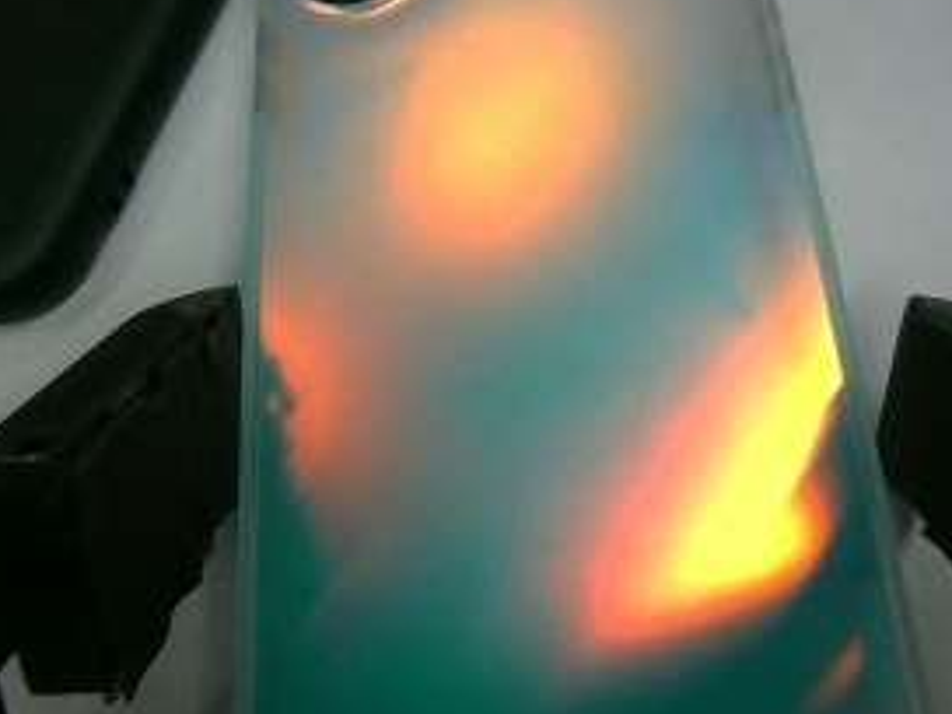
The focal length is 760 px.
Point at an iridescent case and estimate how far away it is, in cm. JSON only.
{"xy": [565, 509], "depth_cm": 8.7}
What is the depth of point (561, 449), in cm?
8.9
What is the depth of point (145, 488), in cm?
7.0
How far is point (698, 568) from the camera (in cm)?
8.5
